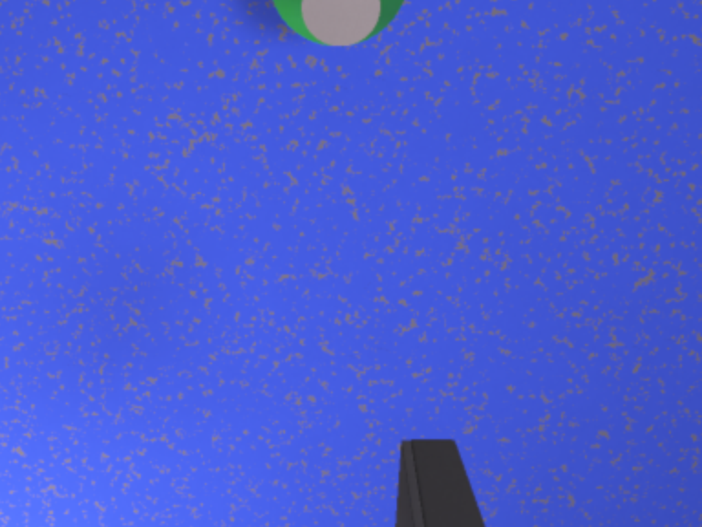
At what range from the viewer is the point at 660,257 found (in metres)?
0.643

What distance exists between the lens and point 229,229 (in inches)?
24.65

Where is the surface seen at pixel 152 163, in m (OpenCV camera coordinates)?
(-0.125, -0.063, 0.604)

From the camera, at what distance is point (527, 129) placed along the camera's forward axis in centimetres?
60.0

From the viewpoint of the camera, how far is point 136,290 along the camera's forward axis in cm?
64.5

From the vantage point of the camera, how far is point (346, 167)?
1.996ft

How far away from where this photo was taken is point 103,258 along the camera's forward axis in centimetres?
63.4

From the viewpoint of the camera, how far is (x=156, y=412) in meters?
0.692

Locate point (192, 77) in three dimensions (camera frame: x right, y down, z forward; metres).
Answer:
(-0.096, -0.112, 0.579)

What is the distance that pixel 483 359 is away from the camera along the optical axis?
0.677 m

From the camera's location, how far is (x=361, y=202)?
620 millimetres

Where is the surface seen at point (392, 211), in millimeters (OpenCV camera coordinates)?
(26, -33, 623)
